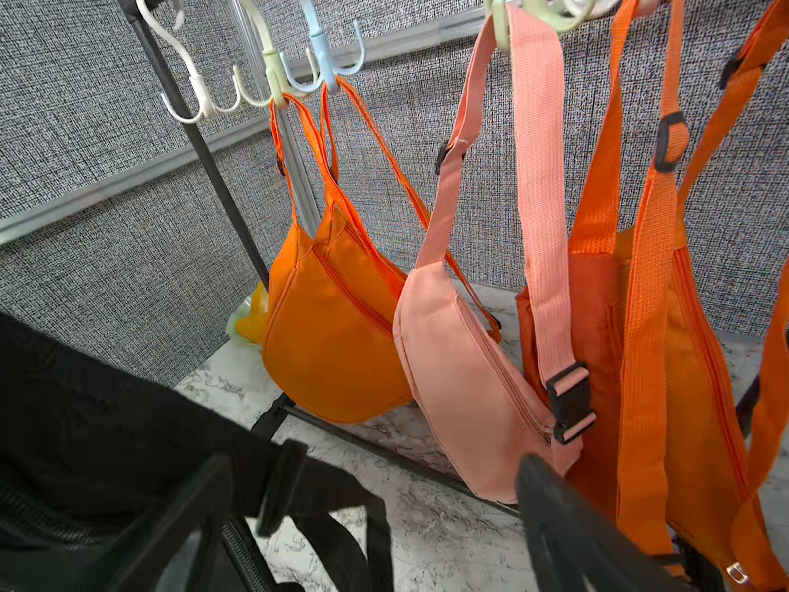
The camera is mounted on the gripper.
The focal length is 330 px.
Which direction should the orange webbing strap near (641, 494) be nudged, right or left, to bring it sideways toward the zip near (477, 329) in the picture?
left
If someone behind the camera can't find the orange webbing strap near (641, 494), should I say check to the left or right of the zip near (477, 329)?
right
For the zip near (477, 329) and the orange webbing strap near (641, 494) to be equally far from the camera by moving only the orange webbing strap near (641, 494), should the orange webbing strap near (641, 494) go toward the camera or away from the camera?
away from the camera
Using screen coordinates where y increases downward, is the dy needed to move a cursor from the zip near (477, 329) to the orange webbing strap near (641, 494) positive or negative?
positive
